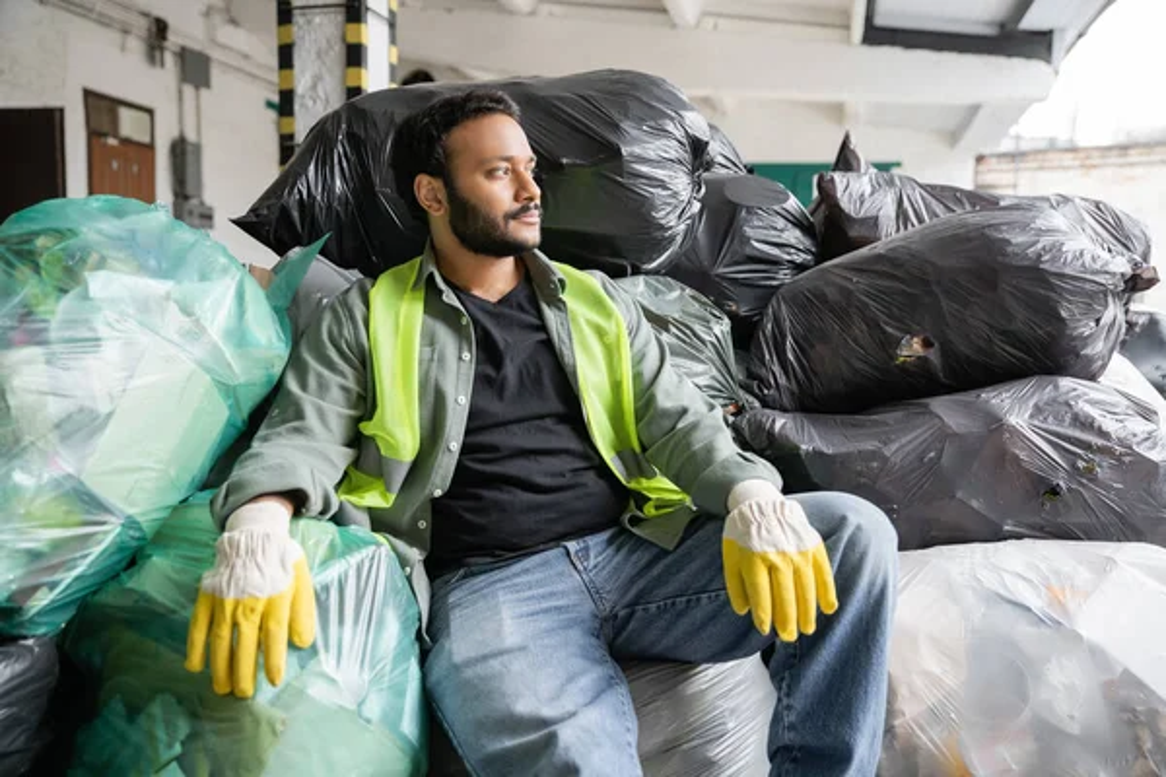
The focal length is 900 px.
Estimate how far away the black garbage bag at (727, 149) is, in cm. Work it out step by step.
Edge pixels: (713, 123), (713, 172)
Physical span: about 15.0 cm
Span in the image = 172 - 123 = 49 px
Depth = focal length * physical span / span in the image = 900 * 15.0 / 49 = 275.5 cm
